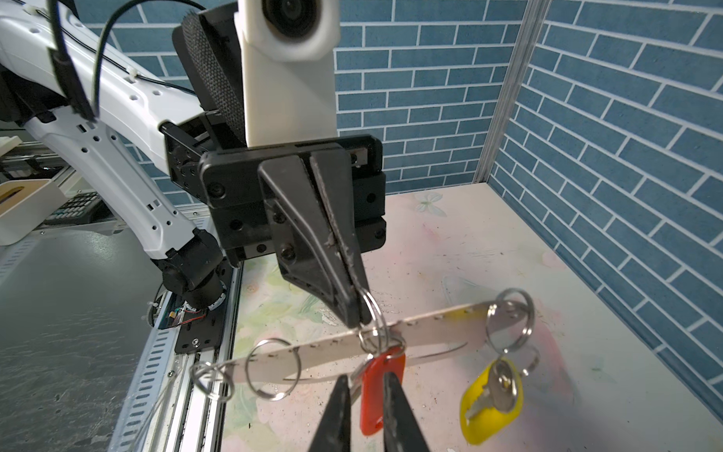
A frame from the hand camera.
For the log: distance between point x=65, y=23 and point x=626, y=267 (cm)? Round it. Answer in JSON.
Answer: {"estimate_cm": 85}
Give me the direct distance from point x=419, y=33 to the dark keypad at x=77, y=206. In cm, please. Round it. Answer in JSON.
Answer: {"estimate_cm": 94}
What's the distance from my viewpoint to point x=171, y=107 (cm)? Round it. Answer in JSON.
Answer: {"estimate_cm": 23}
